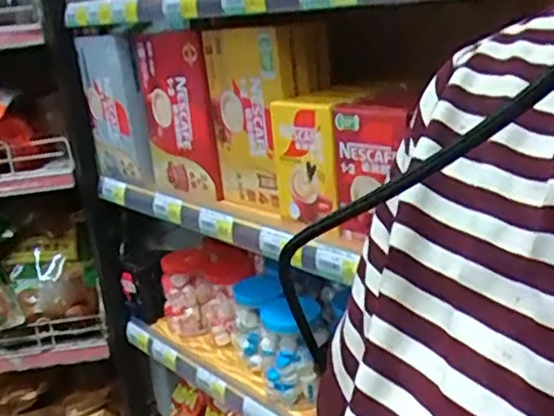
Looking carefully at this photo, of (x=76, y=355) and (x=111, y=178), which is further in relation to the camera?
(x=76, y=355)

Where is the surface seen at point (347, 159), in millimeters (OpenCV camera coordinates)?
(79, -55, 720)

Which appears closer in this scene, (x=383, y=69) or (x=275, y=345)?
(x=383, y=69)

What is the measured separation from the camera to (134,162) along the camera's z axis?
109.9 centimetres

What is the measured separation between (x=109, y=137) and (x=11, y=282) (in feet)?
1.614

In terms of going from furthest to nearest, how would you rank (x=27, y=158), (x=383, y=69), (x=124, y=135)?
(x=27, y=158) → (x=124, y=135) → (x=383, y=69)

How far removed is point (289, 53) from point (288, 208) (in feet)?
0.633

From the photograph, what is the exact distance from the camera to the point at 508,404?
0.184m

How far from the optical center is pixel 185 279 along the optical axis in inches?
46.68

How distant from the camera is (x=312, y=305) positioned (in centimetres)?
98.9

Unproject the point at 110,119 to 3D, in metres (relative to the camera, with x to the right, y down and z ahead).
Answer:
(-0.283, -0.151, 1.093)

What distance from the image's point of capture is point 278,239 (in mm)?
823

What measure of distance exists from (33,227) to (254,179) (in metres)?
0.715

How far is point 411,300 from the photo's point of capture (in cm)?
22.9

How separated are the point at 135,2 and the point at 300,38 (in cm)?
33.4

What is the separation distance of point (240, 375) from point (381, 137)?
1.763 feet

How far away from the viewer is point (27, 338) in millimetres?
1385

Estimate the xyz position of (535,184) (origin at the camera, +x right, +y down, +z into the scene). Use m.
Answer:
(0.085, -0.008, 0.210)

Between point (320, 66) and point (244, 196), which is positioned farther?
point (244, 196)

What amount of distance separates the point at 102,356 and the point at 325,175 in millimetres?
880

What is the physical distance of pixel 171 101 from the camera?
973 mm

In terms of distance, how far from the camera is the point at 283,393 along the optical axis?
947 mm

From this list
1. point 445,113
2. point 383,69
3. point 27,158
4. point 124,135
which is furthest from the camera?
point 27,158
